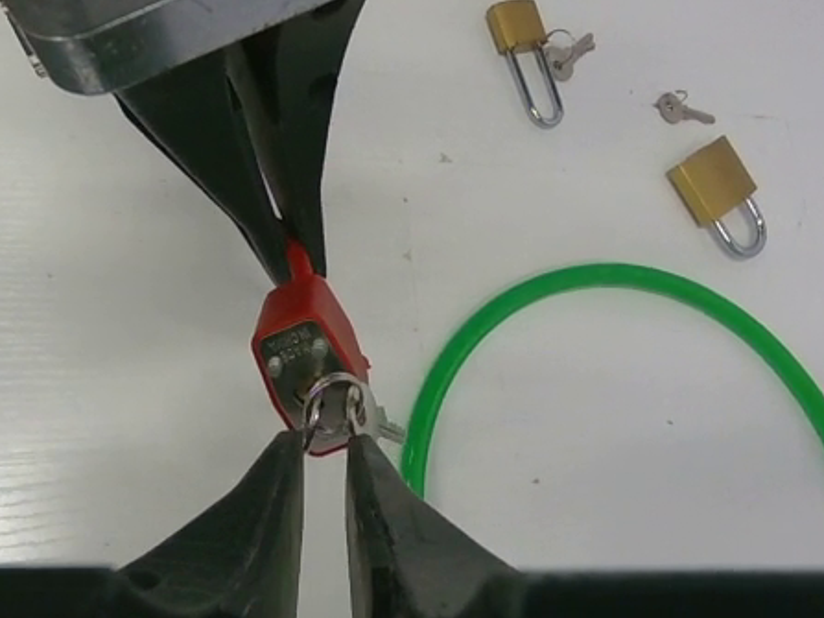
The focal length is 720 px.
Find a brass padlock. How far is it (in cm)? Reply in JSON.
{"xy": [712, 179], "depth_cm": 41.9}
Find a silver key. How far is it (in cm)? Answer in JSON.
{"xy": [671, 104], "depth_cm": 43.7}
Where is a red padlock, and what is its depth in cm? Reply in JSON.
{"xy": [306, 340], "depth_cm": 15.4}
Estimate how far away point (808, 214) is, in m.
0.460
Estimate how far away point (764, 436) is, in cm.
41.2
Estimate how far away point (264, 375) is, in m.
0.155
